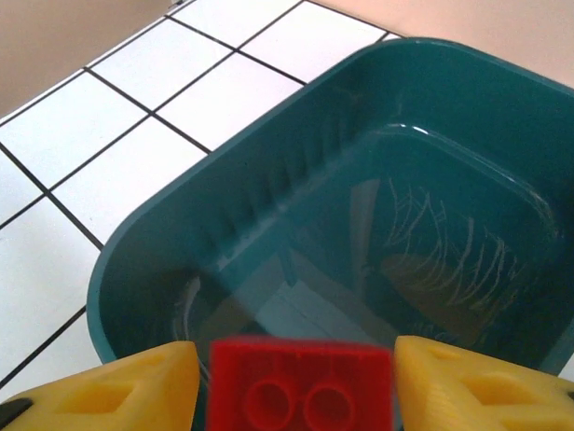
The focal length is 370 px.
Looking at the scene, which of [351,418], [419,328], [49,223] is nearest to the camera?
[351,418]

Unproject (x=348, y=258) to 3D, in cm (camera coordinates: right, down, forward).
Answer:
(3.6, 2.6, 21.8)

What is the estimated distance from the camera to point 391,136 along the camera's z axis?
0.261m

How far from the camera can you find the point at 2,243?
24.8cm

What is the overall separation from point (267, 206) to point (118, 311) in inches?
4.15

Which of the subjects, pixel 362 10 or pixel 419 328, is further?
pixel 362 10

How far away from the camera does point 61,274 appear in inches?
9.12

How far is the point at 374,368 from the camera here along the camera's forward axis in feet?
0.273

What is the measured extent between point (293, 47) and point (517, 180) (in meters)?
0.216

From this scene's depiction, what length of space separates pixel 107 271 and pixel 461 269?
0.603 feet

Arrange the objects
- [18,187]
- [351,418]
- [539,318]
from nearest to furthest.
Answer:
[351,418]
[539,318]
[18,187]

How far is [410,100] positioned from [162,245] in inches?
7.12

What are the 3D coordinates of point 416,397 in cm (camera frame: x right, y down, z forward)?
(2.7, 3.9, 7.7)

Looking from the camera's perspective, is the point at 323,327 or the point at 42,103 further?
the point at 42,103

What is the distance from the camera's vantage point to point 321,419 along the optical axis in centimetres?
8.1

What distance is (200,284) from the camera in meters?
0.213

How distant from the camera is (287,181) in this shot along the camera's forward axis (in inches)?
9.18

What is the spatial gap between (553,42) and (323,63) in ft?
0.541

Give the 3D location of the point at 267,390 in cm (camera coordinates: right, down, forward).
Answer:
(-0.4, 4.0, 8.2)

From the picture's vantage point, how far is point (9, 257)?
24.2 centimetres

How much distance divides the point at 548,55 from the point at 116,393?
0.323m

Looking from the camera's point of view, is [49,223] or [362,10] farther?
[362,10]

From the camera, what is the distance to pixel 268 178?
221mm
